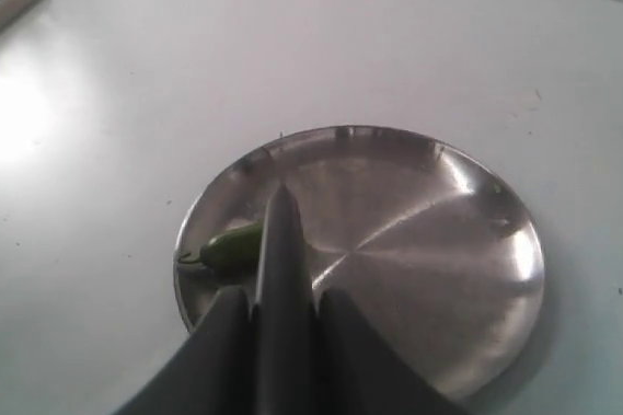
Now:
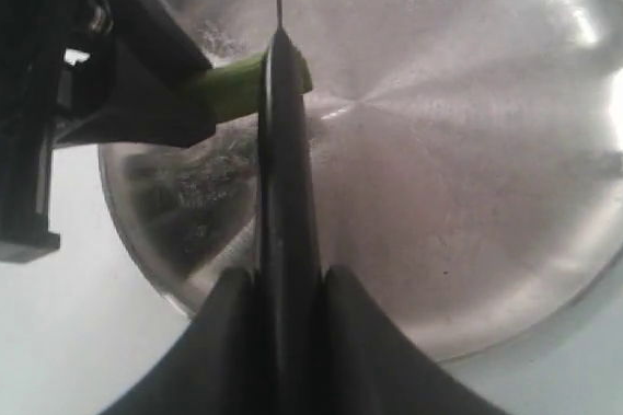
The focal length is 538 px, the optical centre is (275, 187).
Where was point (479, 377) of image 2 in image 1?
out of view
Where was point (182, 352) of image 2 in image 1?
on the gripper
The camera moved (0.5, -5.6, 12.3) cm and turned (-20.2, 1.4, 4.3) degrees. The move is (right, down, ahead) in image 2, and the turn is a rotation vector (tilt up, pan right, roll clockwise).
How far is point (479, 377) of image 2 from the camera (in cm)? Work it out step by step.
In image 1: out of view, so can't triangulate
Depth: about 21.1 cm
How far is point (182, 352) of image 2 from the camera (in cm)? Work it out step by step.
In image 1: it moves with the camera, so can't triangulate
Depth: about 8.2 cm
